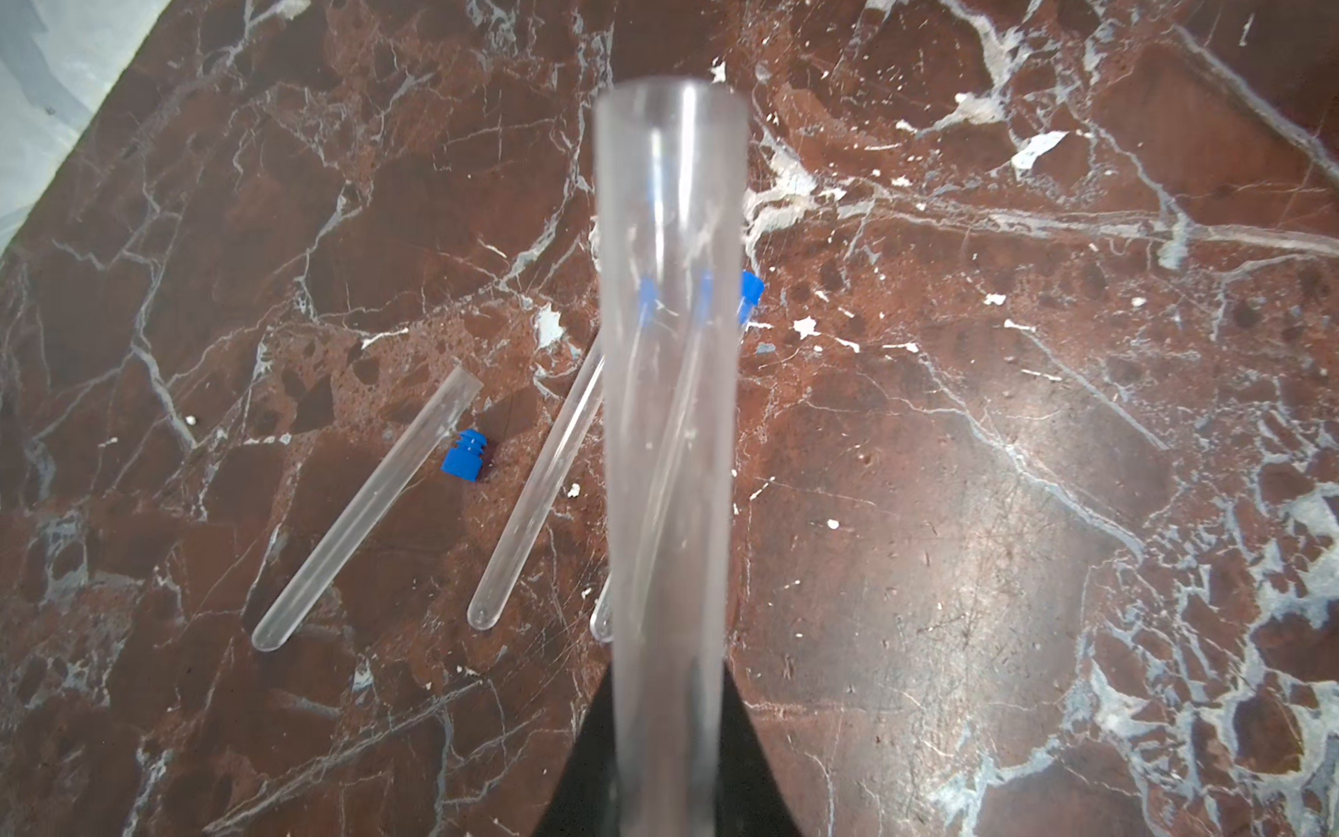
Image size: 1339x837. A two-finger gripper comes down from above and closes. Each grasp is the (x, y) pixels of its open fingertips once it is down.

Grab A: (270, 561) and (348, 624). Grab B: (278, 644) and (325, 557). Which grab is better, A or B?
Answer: A

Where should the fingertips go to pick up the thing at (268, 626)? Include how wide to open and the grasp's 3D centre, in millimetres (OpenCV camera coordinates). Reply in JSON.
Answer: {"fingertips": [[287, 562], [336, 610]], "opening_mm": 36, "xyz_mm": [-169, 76, 222]}

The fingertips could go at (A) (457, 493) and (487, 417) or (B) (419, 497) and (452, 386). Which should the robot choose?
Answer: A

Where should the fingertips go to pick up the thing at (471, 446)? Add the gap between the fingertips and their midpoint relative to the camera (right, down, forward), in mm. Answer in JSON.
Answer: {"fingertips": [[441, 445], [508, 467]], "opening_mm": 36, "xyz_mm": [-92, 18, 223]}

